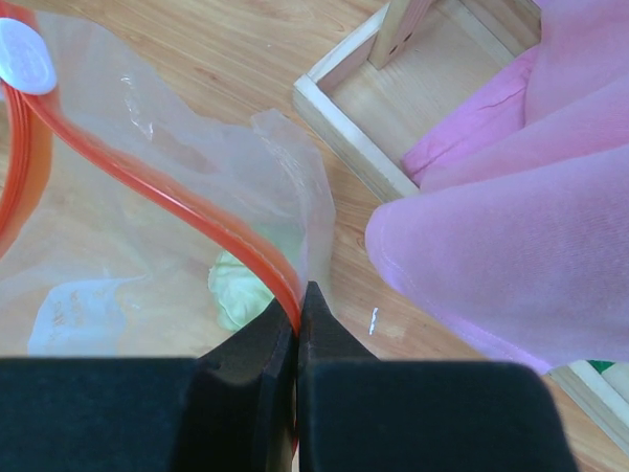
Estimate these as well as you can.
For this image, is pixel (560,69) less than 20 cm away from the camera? no
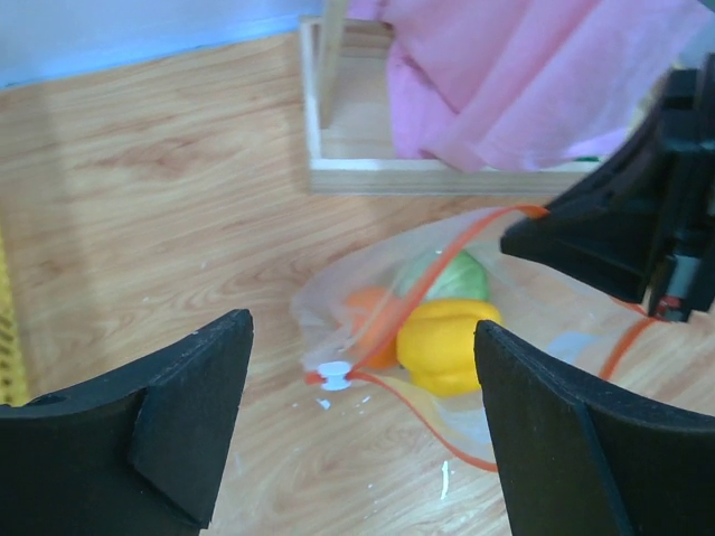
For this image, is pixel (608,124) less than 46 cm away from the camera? yes
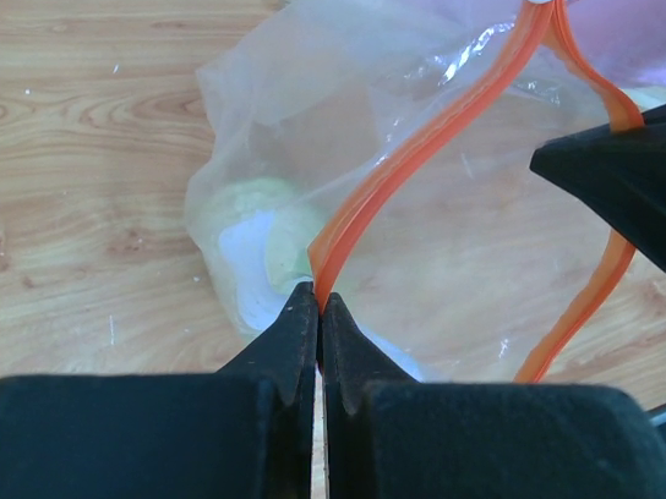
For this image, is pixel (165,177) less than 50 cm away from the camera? yes
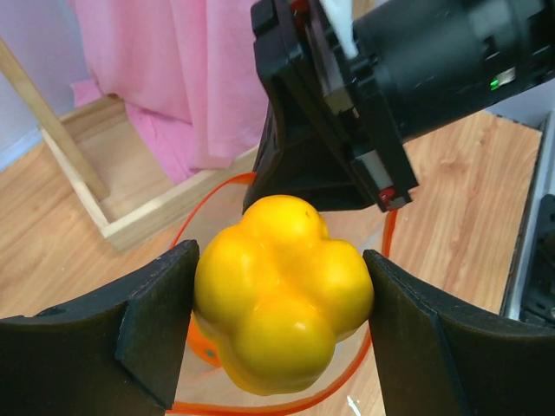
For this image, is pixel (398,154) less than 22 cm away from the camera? yes
